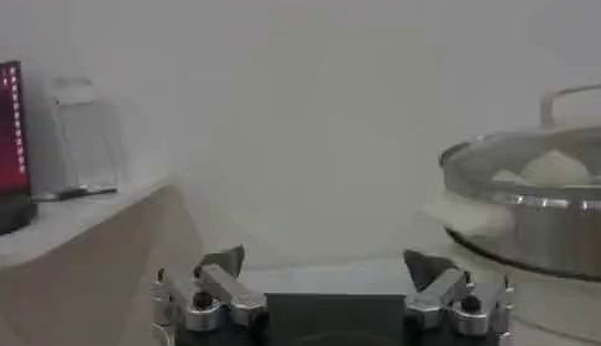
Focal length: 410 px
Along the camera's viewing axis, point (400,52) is 68.0cm out.
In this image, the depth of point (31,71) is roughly 77.3cm.
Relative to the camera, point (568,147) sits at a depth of 51.0cm.
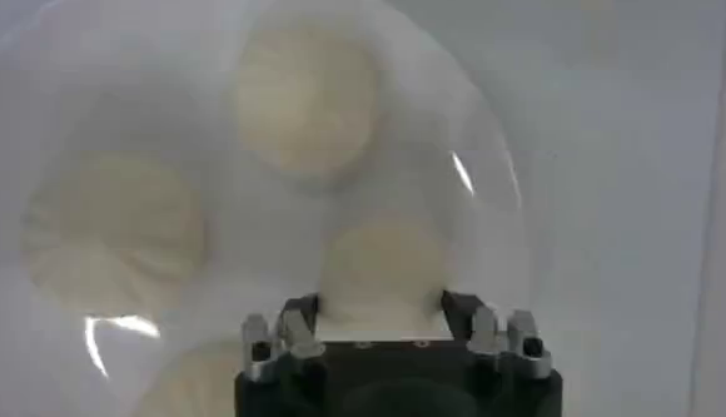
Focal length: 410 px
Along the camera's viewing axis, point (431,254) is 21.9cm out.
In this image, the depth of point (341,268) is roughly 21.3cm.
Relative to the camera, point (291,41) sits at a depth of 21.8cm.
